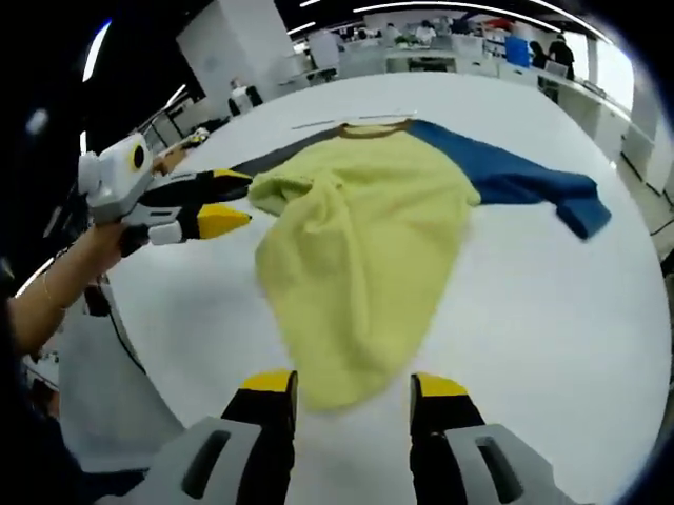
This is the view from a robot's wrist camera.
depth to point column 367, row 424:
12.0 centimeters
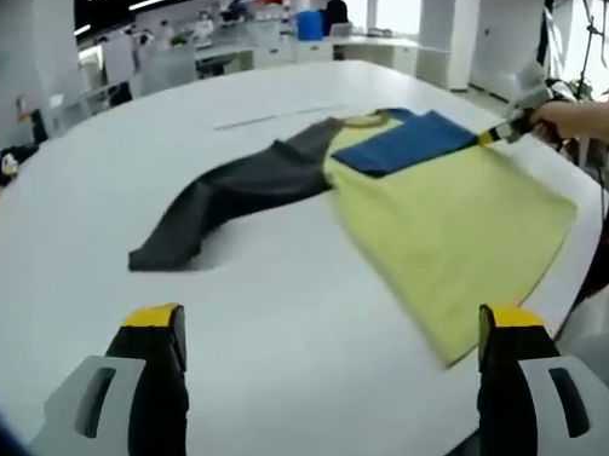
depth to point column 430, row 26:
300.9 centimeters
